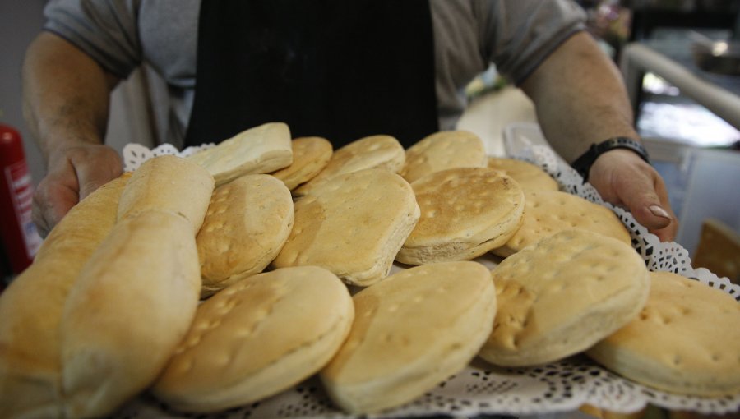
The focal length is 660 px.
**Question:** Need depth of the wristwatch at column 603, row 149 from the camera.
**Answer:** 57.2 cm

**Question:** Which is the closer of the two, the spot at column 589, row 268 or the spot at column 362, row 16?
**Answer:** the spot at column 589, row 268

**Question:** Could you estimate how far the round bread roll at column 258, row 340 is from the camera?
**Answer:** 34.7 cm

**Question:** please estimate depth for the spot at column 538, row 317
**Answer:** 36.8 cm

